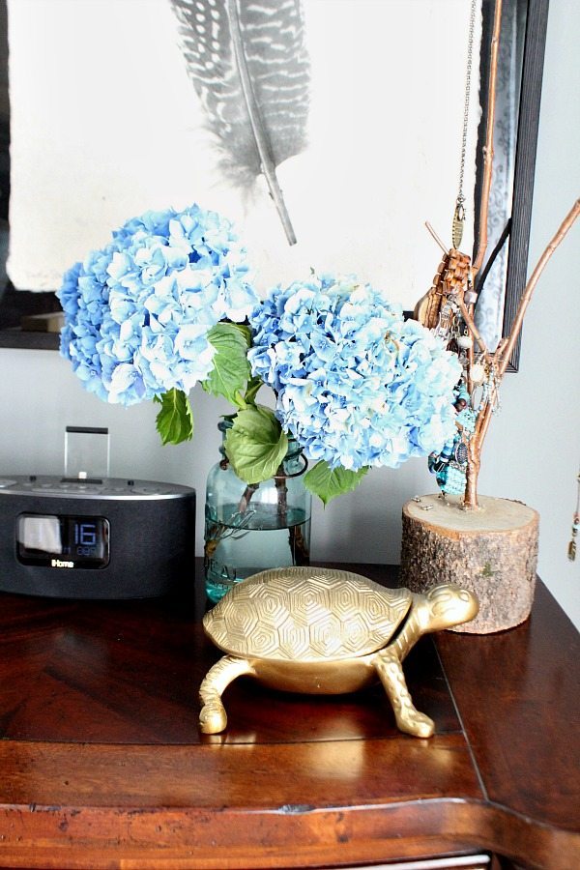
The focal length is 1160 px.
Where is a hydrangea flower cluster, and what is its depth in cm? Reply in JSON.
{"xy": [353, 374], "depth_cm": 88.5}
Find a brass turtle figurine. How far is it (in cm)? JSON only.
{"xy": [325, 637], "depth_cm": 89.3}
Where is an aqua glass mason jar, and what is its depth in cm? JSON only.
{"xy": [254, 522], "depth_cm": 106.9}
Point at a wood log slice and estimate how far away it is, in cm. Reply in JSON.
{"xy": [474, 555], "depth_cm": 100.6}
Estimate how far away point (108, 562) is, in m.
1.085
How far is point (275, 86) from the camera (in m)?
1.170
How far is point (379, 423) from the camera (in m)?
0.897
